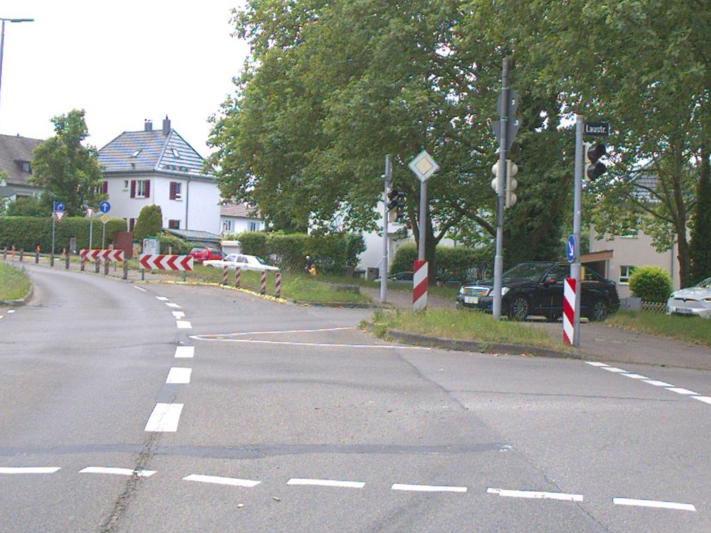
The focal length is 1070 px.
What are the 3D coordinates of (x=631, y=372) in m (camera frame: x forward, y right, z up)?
(14.21, 3.69, -1.35)

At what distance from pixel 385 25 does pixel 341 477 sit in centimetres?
3287

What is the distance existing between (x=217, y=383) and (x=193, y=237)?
65818 mm

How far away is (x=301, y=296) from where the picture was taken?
28496mm

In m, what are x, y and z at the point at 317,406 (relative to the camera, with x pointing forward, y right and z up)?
(10.20, -0.37, -1.27)

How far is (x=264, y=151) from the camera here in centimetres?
4554

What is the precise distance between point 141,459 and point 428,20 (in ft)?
90.5

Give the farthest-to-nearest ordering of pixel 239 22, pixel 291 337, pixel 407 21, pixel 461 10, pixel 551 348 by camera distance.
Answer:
1. pixel 239 22
2. pixel 407 21
3. pixel 461 10
4. pixel 291 337
5. pixel 551 348

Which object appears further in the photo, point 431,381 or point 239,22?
point 239,22

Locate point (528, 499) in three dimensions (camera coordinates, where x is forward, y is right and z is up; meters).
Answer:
(6.66, 1.08, -1.39)

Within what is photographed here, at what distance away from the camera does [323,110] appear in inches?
1613

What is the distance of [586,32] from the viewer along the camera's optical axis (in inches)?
765

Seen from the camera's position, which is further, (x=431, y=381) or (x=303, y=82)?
(x=303, y=82)

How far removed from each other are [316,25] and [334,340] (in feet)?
82.5

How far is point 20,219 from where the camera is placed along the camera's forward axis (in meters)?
80.6

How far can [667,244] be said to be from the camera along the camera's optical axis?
182ft

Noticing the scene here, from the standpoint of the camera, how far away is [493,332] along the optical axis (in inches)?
642

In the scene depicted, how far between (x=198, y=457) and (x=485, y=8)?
13.7m

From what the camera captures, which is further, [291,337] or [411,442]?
[291,337]

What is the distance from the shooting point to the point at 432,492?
6671 millimetres

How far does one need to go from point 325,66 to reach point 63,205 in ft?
139

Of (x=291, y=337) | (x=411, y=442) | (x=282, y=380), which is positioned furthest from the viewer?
(x=291, y=337)

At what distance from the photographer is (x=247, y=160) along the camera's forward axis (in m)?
45.4
